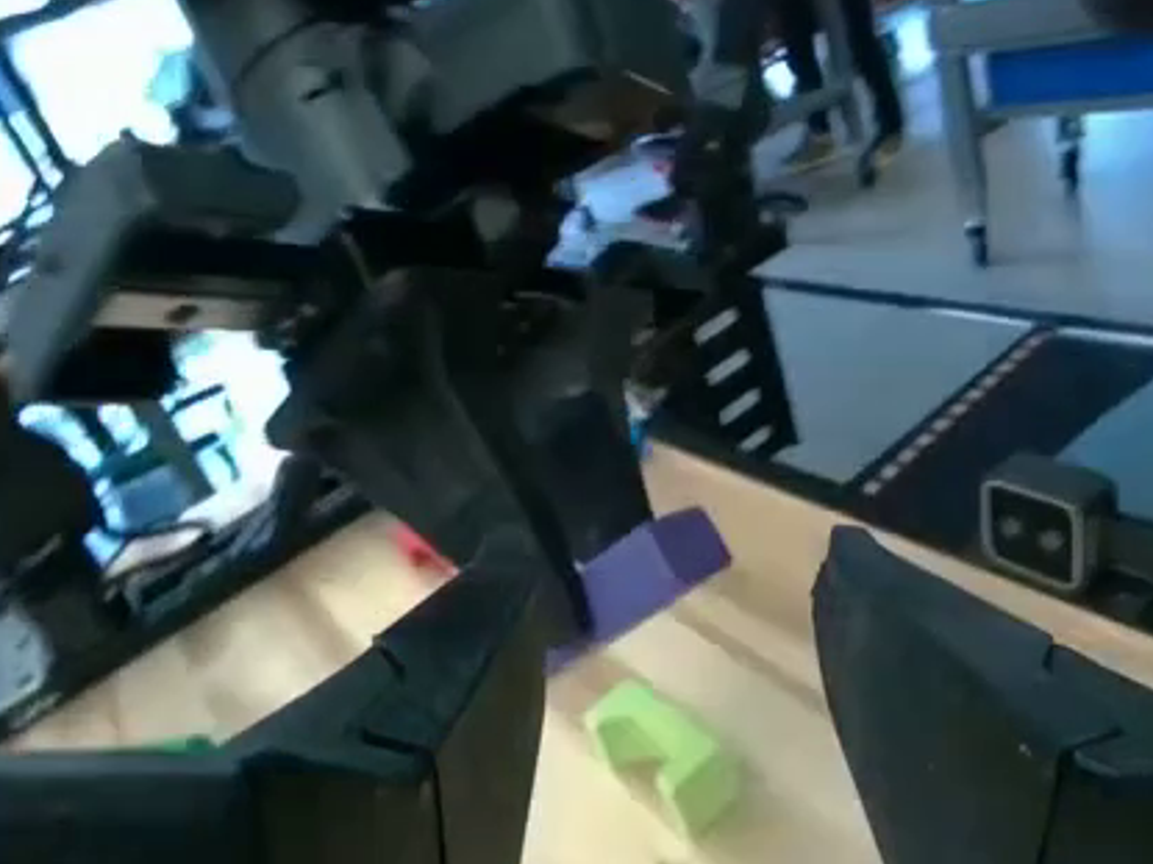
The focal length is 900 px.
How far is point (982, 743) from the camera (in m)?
0.07
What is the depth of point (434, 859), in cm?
5.9
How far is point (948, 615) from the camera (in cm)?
8.1
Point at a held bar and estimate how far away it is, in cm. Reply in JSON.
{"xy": [657, 570], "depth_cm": 18.7}
